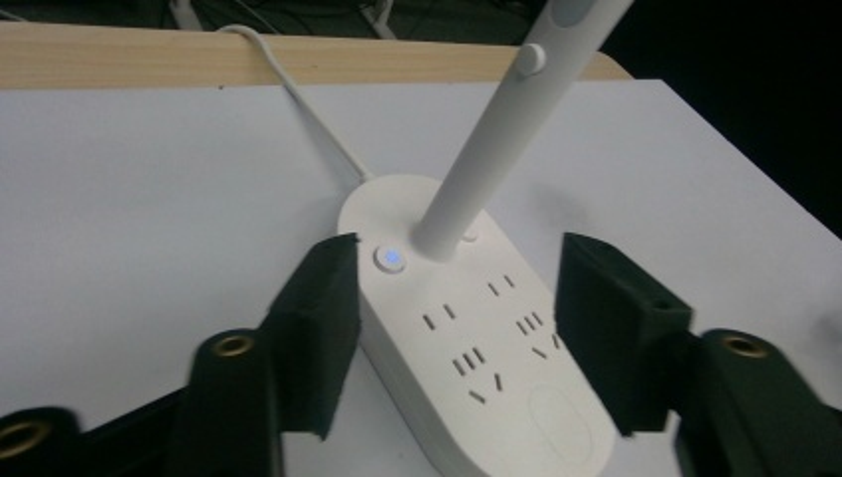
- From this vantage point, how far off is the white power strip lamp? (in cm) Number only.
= 20.1
